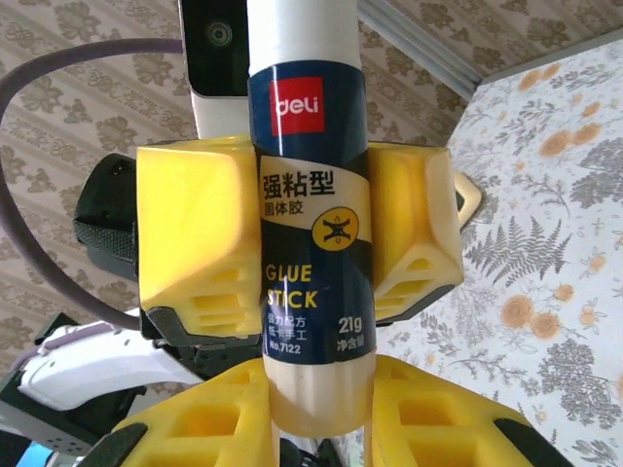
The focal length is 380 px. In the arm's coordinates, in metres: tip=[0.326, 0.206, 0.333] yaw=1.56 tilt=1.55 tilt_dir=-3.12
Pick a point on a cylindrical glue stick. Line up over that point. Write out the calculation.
Cylindrical glue stick: pixel (306, 83)
Spot straight below the gripper: (319, 378)
Gap right in the picture ≈ 0.055 m (as if seen from straight overhead; perspective puts the point's pixel left of the landing spot)
Gap up in the picture ≈ 0.009 m
Picture right, in the arm's axes = (cos(yaw), sin(yaw)) = (cos(1.56), sin(1.56)) = (0.011, 1.000)
Picture up, in the arm's axes = (-sin(yaw), cos(yaw)) = (-1.000, 0.011)
Move = gap right × picture right + gap up × picture up = 0.055 × (0.011, 1.000) + 0.009 × (-1.000, 0.011) = (-0.008, 0.055) m
New position = tip + move = (0.326, 0.206) + (-0.008, 0.055) = (0.318, 0.261) m
Length of the move = √((-0.008)² + 0.055²) = 0.056 m
Lined up already (within 0.02 m)? 0.056 ≥ 0.02, so no
